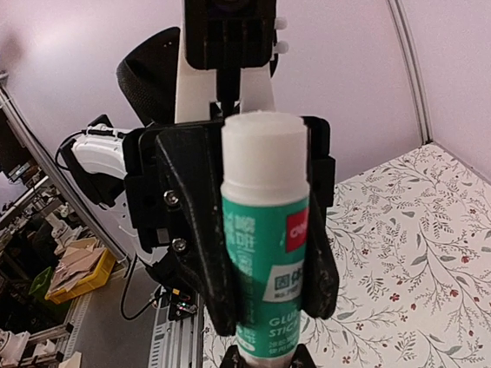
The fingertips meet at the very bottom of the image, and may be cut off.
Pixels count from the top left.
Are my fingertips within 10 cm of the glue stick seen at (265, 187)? yes
